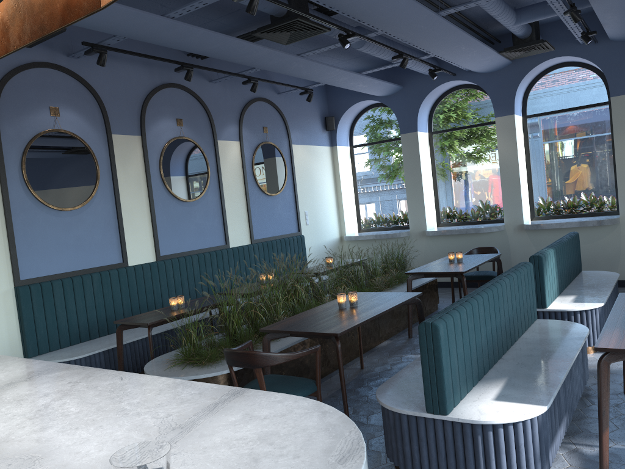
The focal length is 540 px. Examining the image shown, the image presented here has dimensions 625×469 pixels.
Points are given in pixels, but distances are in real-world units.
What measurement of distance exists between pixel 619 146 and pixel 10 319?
25.7ft

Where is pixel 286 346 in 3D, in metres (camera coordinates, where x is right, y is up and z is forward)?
(-0.22, -0.95, 4.57)

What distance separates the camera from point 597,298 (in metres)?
5.17

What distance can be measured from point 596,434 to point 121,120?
5609 mm

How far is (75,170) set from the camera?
5798 mm

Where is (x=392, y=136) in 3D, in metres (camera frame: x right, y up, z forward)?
(1.47, 1.81, 9.99)

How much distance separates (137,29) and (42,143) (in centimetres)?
160

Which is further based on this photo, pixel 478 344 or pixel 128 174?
pixel 128 174

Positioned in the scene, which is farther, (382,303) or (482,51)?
(482,51)

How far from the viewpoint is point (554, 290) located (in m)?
5.29

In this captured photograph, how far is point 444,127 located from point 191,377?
695 cm

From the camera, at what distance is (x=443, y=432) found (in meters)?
2.91

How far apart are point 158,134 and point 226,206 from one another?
56.9 inches

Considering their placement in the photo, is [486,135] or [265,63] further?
[486,135]

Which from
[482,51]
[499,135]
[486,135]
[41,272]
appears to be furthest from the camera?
[486,135]

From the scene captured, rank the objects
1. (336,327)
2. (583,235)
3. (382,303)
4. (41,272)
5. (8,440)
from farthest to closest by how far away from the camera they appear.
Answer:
1. (583,235)
2. (41,272)
3. (382,303)
4. (336,327)
5. (8,440)

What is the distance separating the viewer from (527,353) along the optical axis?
3.74 meters

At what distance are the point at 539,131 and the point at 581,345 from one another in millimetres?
5616

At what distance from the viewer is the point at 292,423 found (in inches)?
52.3

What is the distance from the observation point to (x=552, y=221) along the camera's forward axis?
8.07m

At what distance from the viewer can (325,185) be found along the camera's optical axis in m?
9.88

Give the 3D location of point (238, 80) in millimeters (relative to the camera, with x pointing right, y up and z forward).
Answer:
(-1106, 2299, 8075)

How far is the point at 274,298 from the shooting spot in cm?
547
